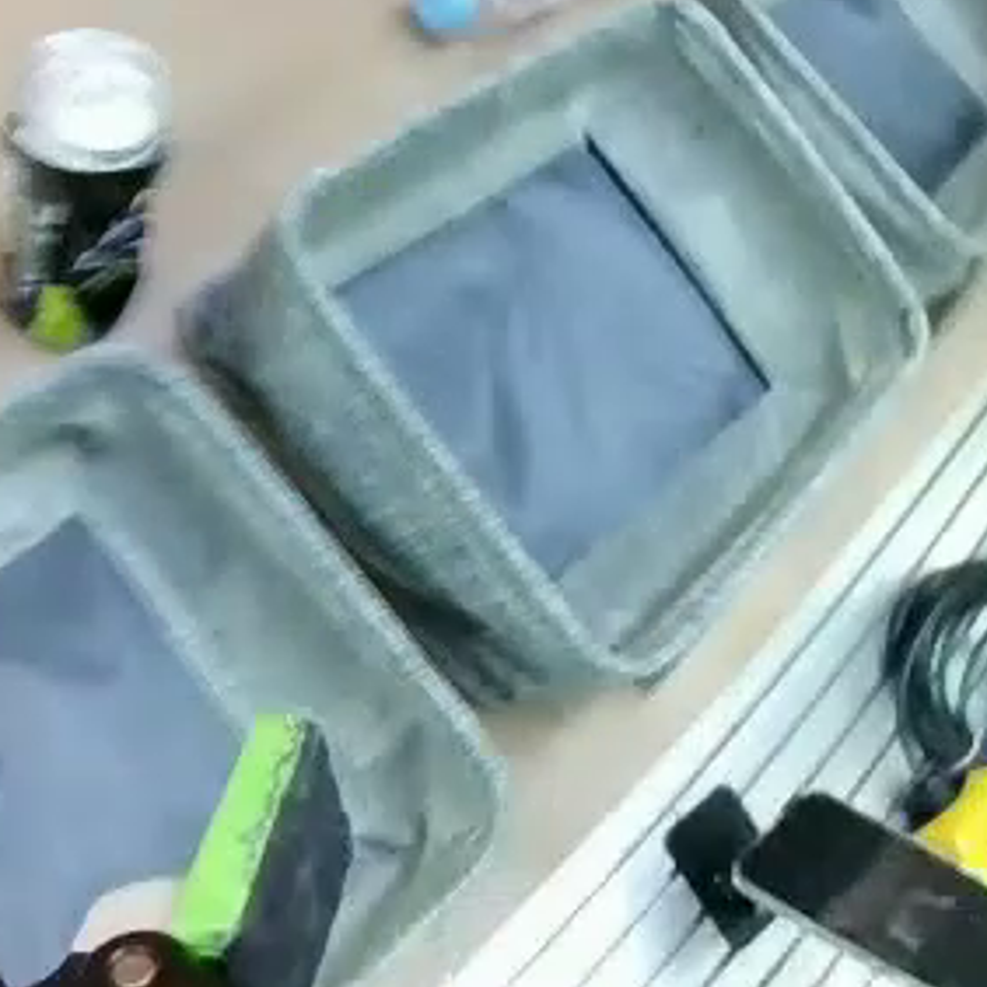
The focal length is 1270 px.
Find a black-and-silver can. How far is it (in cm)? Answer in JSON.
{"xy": [82, 138], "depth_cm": 39.5}
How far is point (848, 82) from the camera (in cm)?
77.7
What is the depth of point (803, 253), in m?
0.620
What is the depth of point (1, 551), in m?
0.450
